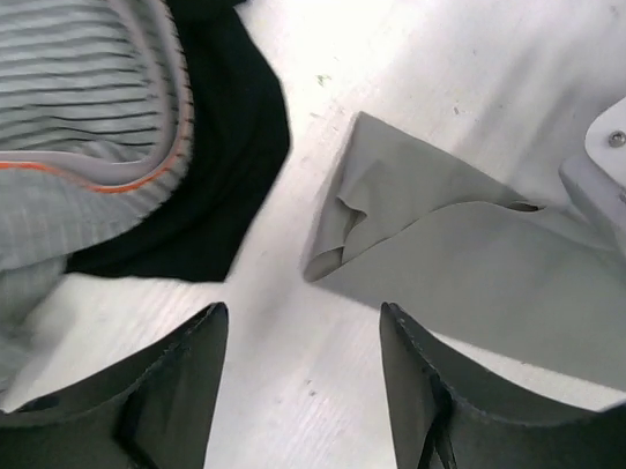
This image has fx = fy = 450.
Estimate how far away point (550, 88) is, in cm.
23.5
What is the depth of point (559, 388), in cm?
24.5
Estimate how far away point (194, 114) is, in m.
0.196
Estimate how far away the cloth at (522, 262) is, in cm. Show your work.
True size ≈ 8.0 cm
Opposite edges: (488, 349), (543, 209)
Size in pixels = √((543 - 488)² + (349 - 209)²) = 150 px
Depth = focal length · true size / size in pixels = 450 · 8.0 / 150 = 24.0 cm
